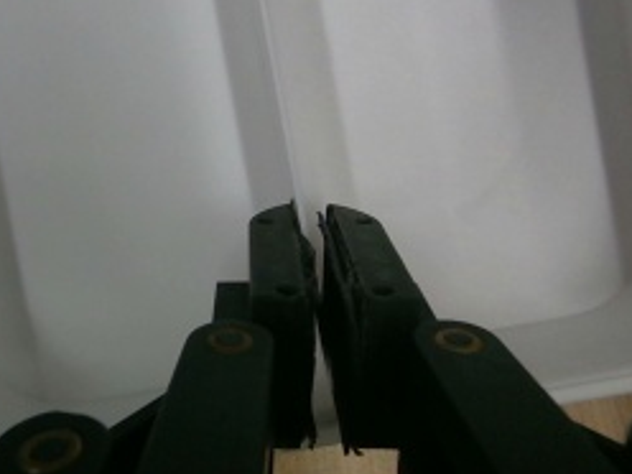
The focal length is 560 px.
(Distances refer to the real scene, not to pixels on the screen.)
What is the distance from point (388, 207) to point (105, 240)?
5.7 centimetres

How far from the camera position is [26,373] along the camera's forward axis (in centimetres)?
11.6

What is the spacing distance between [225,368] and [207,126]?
5.7 cm

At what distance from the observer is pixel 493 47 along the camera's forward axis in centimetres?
10.8

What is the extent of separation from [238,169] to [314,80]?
2.3cm

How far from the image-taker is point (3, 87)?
10.4 centimetres

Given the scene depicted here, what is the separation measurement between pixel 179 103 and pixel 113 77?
1.4cm

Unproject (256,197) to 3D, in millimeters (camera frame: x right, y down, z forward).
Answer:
(-12, -8, 109)

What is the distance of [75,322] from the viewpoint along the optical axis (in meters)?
0.114

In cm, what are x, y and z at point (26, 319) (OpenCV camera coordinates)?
(-6.2, 1.8, 11.3)

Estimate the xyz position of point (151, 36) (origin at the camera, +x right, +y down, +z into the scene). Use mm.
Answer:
(-32, -39, 104)

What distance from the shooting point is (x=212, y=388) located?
61mm

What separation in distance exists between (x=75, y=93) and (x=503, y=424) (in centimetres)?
9.4

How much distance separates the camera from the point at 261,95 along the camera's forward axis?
10.6 centimetres

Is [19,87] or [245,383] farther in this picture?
[19,87]

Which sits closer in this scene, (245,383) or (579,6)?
(245,383)

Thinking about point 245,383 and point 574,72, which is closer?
point 245,383

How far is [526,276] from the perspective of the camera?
0.115m

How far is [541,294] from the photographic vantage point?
11.6cm

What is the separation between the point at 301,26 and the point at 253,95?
1.6cm

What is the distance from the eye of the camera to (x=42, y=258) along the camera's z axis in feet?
0.360
